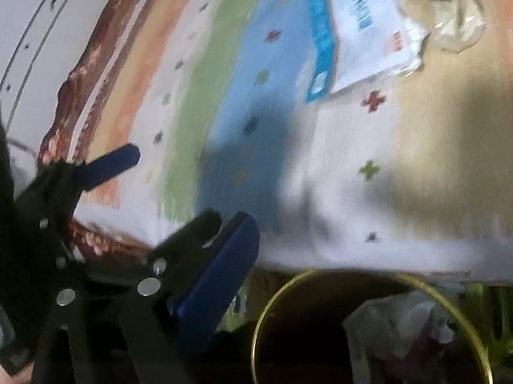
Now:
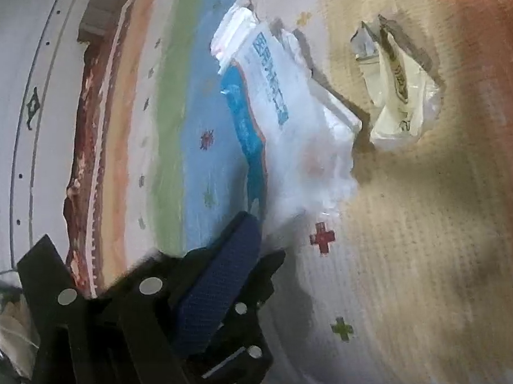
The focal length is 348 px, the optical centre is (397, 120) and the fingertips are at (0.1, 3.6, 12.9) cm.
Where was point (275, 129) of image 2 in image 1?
[353, 32]
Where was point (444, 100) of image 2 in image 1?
[484, 31]
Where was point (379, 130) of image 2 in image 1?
[440, 38]
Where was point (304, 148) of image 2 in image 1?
[382, 41]
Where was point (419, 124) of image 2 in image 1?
[468, 38]
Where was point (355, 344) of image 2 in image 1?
[376, 183]
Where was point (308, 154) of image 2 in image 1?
[384, 44]
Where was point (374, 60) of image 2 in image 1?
out of view
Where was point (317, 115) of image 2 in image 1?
[398, 23]
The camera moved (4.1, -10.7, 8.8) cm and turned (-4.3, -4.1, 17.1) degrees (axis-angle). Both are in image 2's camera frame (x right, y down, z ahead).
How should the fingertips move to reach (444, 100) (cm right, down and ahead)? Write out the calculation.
Same point in image 1: (484, 31)
Lens distortion: small
Corrected for the turn = (484, 31) rotated by (4.3, 4.1, -17.1) degrees = (478, -26)
Shift in y = -26 - 100 = -126 px
Pixels from centre = -26 - 120 = -146 px
Depth = (focal length · move down - pixels from centre · move ahead) / shift = (348 · (-10.7) - (-146) · 8.8) / (-126) = (-3723.6 - (-1284.8)) / (-126) = -2438.8 / (-126) = 19.4 cm
Right of the camera = (x - centre x) · depth / focal length = (444 - 397) · 19.4 / 348 = 2.6 cm
Down from the camera = (y - centre y) · depth / focal length = (100 - 120) · 19.4 / 348 = -1.1 cm
From the fingertips = (right, down, depth) - fingertips = (2.6, -1.1, 19.4) - (0.1, 3.6, 12.9) = (2.5, -4.7, 6.5) cm
Between the fingers? no
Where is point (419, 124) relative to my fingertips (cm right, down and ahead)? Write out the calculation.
Same point in image 1: (468, 38)
Lens distortion: small
Corrected for the turn = (468, 38) rotated by (4.3, 4.1, -17.1) degrees = (463, -13)
Shift in y = -13 - 124 = -137 px
Pixels from centre = -13 - 120 = -133 px
Depth = (focal length · move down - pixels from centre · move ahead) / shift = (348 · (-10.7) - (-133) · 8.8) / (-137) = (-3723.6 - (-1170.4)) / (-137) = -2553.2 / (-137) = 18.6 cm
Right of the camera = (x - centre x) · depth / focal length = (419 - 397) · 18.6 / 348 = 1.2 cm
Down from the camera = (y - centre y) · depth / focal length = (124 - 120) · 18.6 / 348 = 0.2 cm
From the fingertips = (right, down, depth) - fingertips = (1.2, 0.2, 18.6) - (0.1, 3.6, 12.9) = (1.1, -3.4, 5.7) cm
Between the fingers? no
